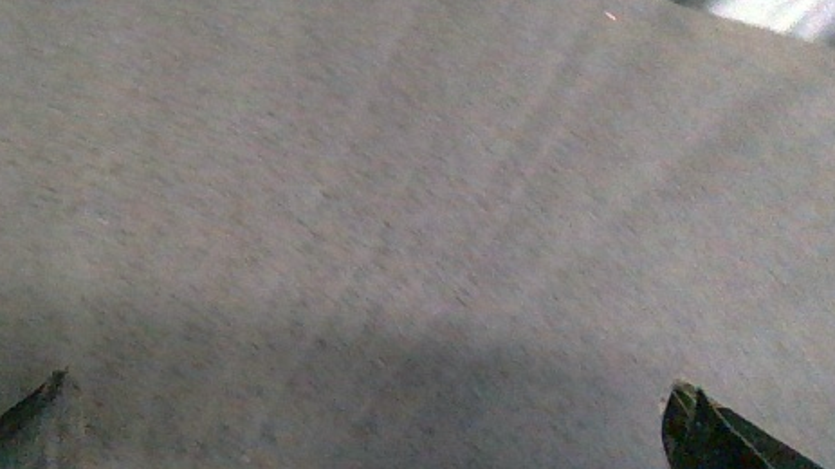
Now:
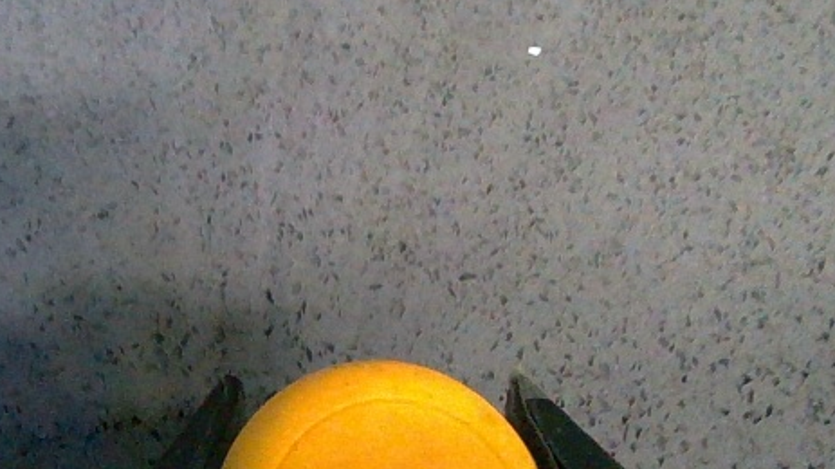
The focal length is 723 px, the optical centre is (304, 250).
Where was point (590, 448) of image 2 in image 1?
on the gripper
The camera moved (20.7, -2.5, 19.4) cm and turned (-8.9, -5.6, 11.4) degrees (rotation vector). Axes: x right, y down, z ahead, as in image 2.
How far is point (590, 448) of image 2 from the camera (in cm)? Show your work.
In image 1: it moves with the camera, so can't triangulate
Depth by eye ~ 8.3 cm
